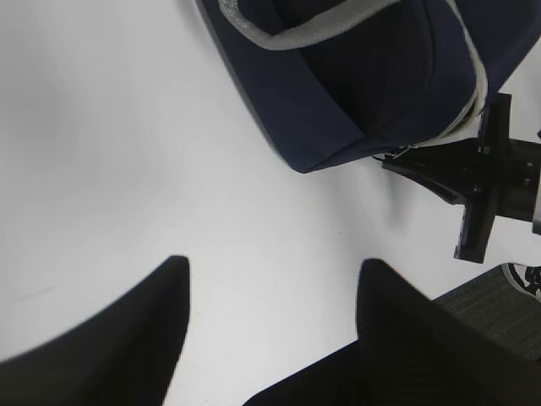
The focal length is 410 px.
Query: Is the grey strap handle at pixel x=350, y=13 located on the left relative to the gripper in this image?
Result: no
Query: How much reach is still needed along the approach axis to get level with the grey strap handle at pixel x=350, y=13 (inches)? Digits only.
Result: 5.9
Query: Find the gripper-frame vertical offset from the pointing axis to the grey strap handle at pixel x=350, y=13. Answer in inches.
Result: up: 3.2
